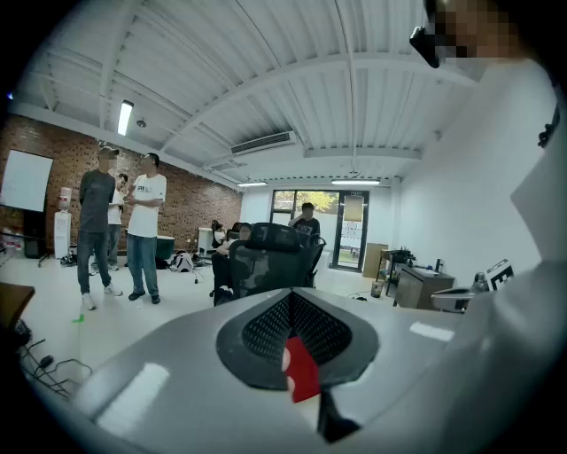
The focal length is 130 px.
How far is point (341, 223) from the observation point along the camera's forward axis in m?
4.025

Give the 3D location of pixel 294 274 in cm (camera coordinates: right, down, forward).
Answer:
(4.8, 33.7, 83.9)

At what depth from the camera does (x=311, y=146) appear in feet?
8.581

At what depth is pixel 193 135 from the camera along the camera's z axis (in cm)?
219.4

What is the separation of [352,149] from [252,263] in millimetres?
2782

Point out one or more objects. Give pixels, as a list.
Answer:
- red cloth (301, 371)

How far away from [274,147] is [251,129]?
59.7 centimetres

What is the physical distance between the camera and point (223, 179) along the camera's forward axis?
4427mm

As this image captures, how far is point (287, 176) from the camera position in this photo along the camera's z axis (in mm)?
4365

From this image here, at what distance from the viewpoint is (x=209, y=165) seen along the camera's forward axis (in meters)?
3.352

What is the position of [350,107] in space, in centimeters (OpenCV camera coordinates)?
(87.3, -159.9, 140.0)

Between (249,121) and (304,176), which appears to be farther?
(304,176)

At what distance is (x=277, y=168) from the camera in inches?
146.12

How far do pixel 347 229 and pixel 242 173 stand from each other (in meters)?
3.843

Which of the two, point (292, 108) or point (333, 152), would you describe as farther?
point (333, 152)

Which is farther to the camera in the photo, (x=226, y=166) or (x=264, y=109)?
(x=226, y=166)

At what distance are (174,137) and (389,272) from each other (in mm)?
5403

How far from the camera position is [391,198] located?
10.875 feet
